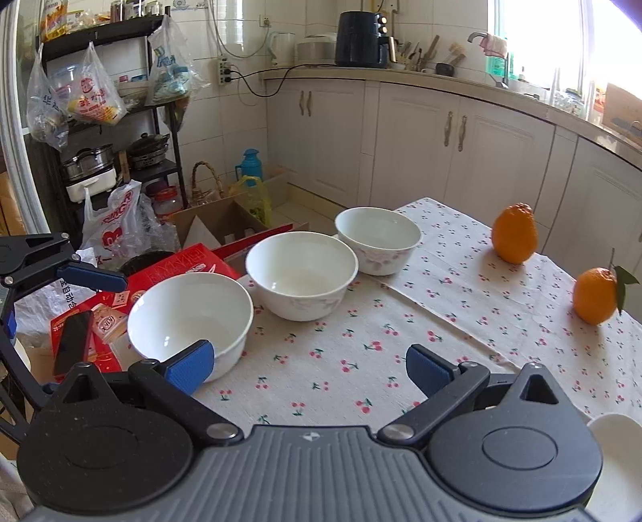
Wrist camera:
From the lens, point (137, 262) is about 90.4 cm away.
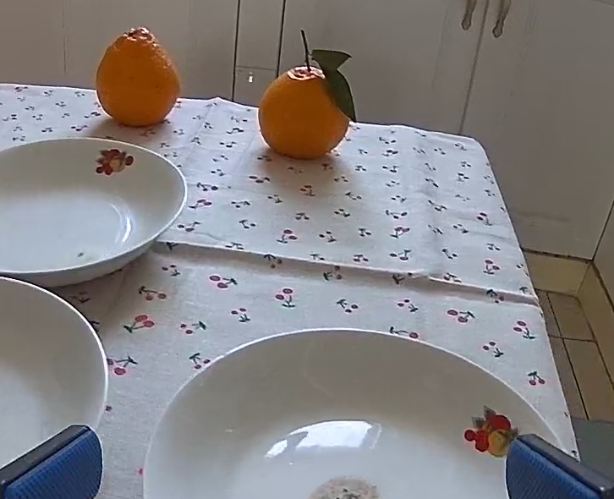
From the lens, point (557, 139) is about 121.6 cm away.
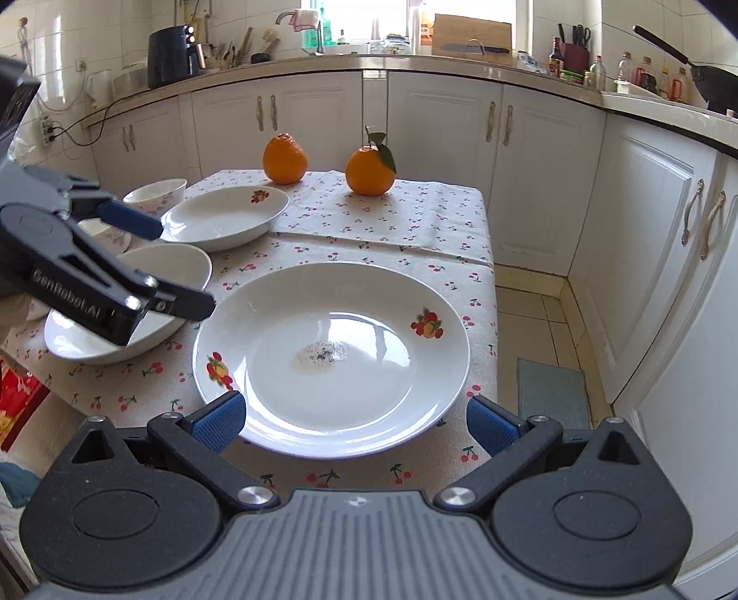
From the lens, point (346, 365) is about 23.4 cm away.
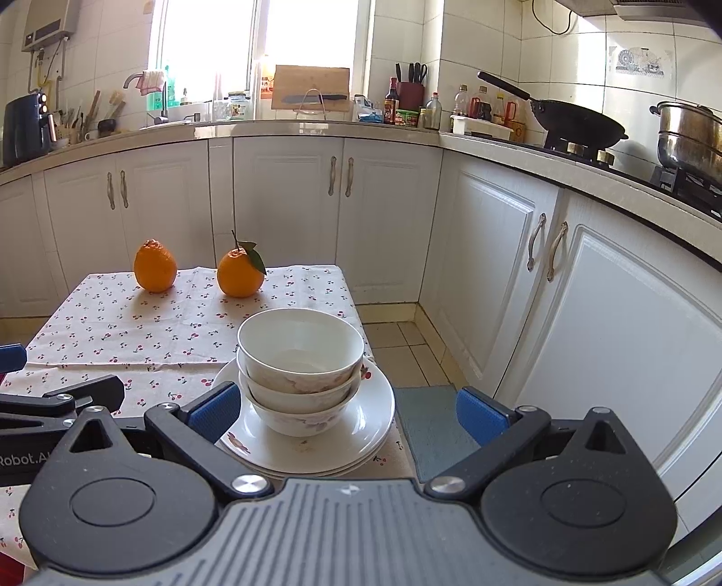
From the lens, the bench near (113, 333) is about 42.6 cm away.
